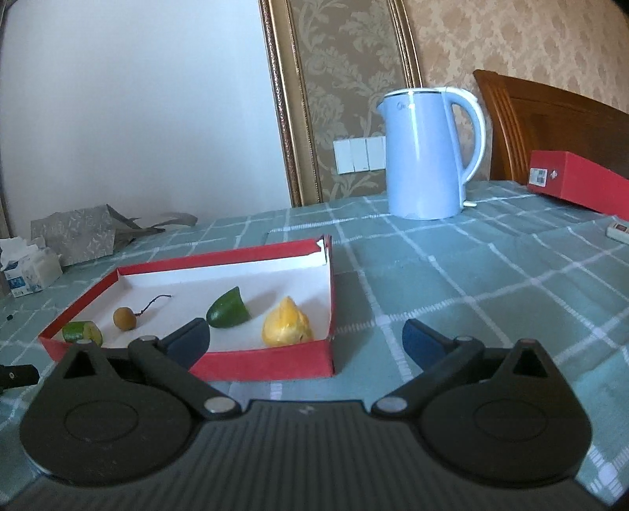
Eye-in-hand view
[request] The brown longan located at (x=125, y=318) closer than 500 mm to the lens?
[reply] yes
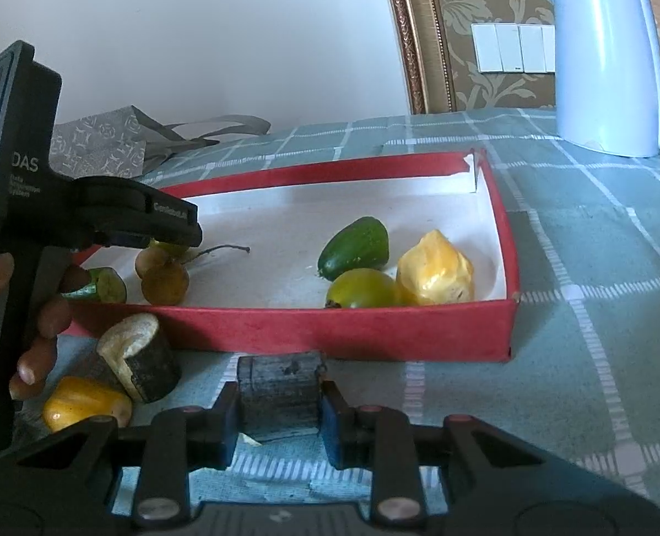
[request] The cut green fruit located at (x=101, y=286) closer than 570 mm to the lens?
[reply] yes
